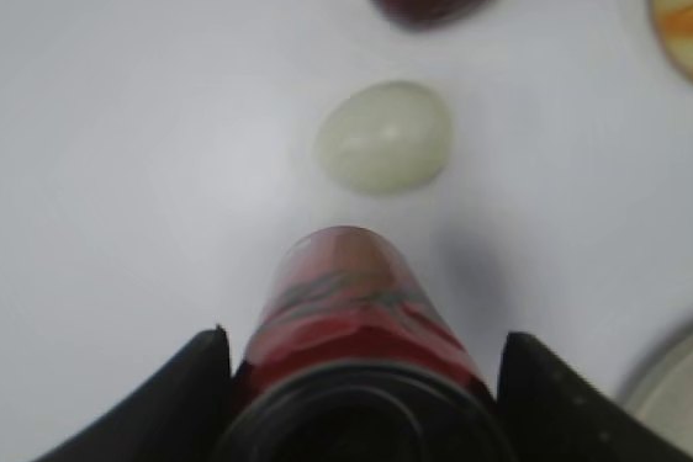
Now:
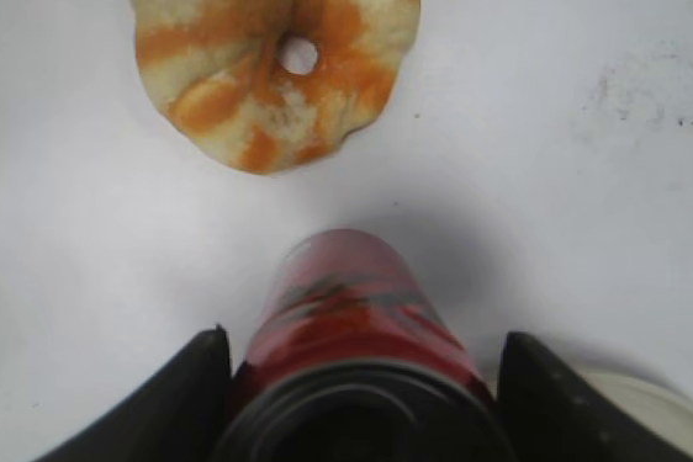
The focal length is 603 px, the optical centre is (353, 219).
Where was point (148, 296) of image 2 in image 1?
[564, 174]
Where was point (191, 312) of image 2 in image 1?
[591, 195]
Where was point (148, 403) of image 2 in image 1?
on the gripper
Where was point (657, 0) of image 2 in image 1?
out of view
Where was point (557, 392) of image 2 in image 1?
on the gripper
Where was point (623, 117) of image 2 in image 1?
out of view
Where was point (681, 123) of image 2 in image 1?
out of view
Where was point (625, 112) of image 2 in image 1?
out of view
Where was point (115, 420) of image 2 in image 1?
on the gripper
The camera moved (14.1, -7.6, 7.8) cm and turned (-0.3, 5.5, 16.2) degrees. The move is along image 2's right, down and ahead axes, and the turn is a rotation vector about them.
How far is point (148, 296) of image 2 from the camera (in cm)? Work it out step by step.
Match in image 1: (564, 174)
Lens distortion: small
Without the rotation = (564, 174) rotated by (0.3, -5.5, -16.2) degrees = (481, 125)
Disparity in x = 481 - 148 = 333 px
Pixels from centre = 481 - 353 = 128 px
Depth = (focal length * move right - pixels from centre * move ahead) / disparity = (603 * 14.1 - 128 * 7.8) / 333 = (8502.3 - 998.4) / 333 = 7503.9 / 333 = 22.5 cm
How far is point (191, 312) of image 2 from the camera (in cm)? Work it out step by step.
Match in image 1: (591, 195)
Lens distortion: small
Without the rotation = (591, 195) rotated by (0.3, -5.5, -16.2) degrees = (511, 137)
Disparity in x = 511 - 191 = 320 px
Pixels from centre = 511 - 353 = 158 px
Depth = (focal length * move right - pixels from centre * move ahead) / disparity = (603 * 14.1 - 158 * 7.8) / 320 = (8502.3 - 1232.4) / 320 = 7269.9 / 320 = 22.7 cm
